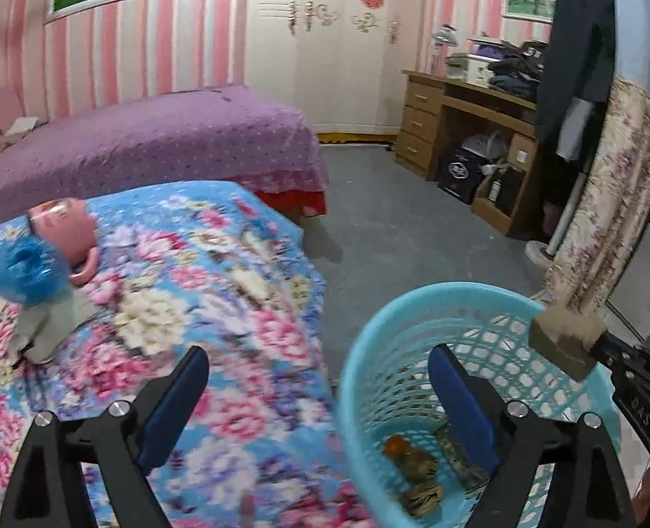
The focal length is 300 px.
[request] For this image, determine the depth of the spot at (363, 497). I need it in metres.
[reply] That's 0.121 metres.
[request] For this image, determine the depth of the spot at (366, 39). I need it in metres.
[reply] That's 2.002 metres.
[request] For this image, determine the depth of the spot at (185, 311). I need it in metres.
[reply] That's 0.205 metres.
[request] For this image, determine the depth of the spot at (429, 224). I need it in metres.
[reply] That's 1.454 metres.
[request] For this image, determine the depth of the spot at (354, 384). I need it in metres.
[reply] That's 0.174 metres.
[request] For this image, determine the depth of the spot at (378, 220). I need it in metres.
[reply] That's 1.428 metres.
